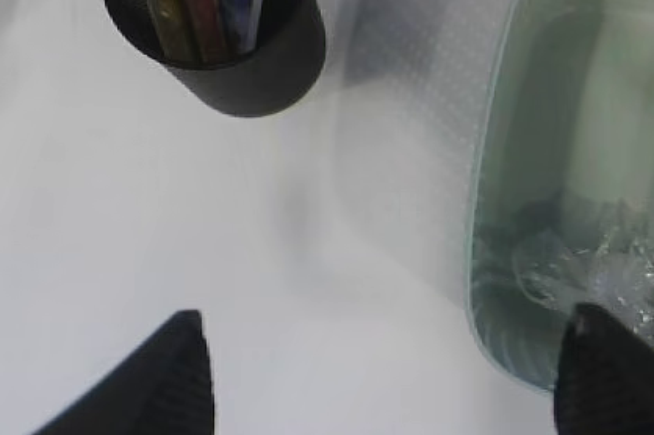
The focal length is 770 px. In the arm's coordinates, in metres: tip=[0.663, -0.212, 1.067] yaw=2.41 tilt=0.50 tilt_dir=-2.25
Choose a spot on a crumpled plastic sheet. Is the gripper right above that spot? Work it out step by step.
Crumpled plastic sheet: pixel (598, 274)
Spot straight below the gripper: (386, 256)
Gap right in the image ≈ 0.097 m
Gap up in the image ≈ -0.007 m
Image right, in the arm's axes = (cos(yaw), sin(yaw)) = (cos(2.41), sin(2.41)) = (-0.744, 0.668)
Image up, in the arm's axes = (-sin(yaw), cos(yaw)) = (-0.668, -0.744)
Move = gap right × image right + gap up × image up = 0.097 × (-0.744, 0.668) + (-0.007) × (-0.668, -0.744) = (-0.067, 0.070) m
Goal = tip + move = (0.663, -0.212) + (-0.067, 0.070) = (0.596, -0.142) m
Length of the move = √((-0.067)² + 0.070²) = 0.097 m
Lined up (within 0.02 m)? 0.097 ≥ 0.02, so no
